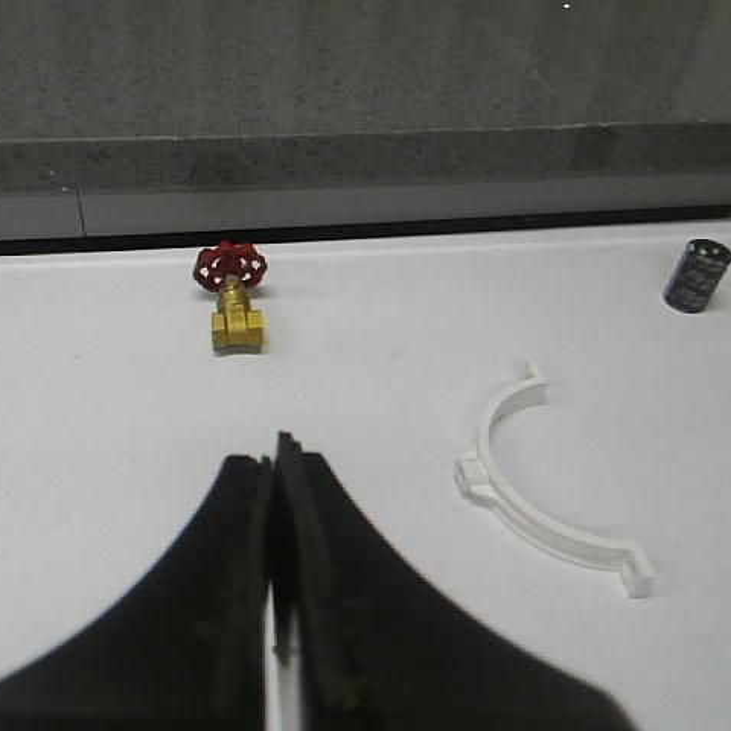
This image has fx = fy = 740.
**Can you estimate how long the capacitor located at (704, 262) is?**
About 52 mm

